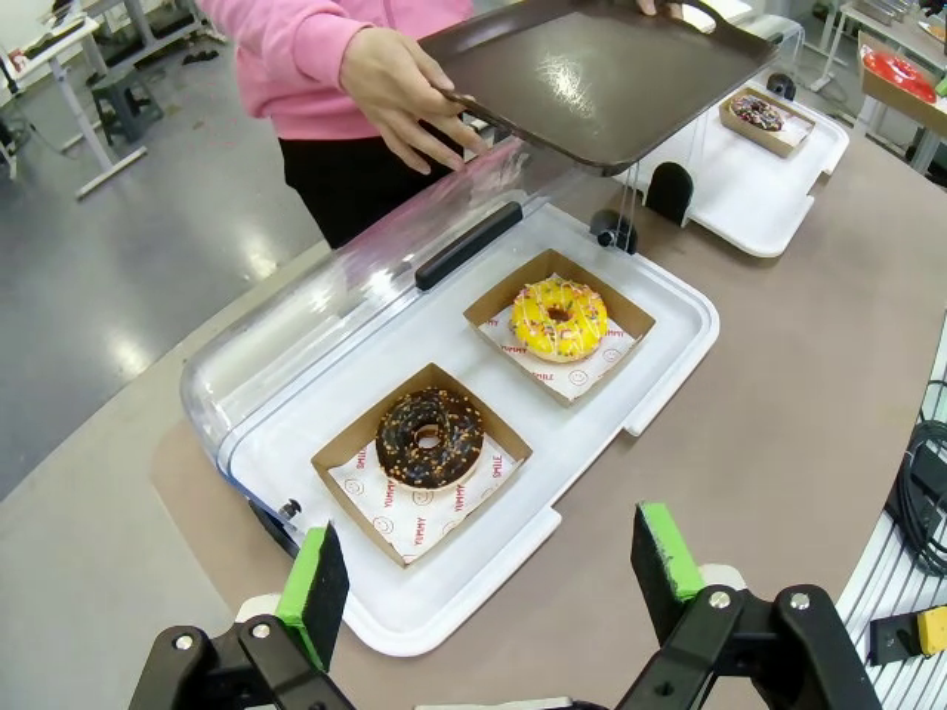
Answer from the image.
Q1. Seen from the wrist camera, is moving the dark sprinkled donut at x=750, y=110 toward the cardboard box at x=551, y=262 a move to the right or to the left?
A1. left

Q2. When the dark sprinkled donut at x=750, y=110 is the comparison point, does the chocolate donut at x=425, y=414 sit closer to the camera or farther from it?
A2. closer

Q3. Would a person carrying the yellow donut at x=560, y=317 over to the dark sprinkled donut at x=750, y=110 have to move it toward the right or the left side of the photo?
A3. right

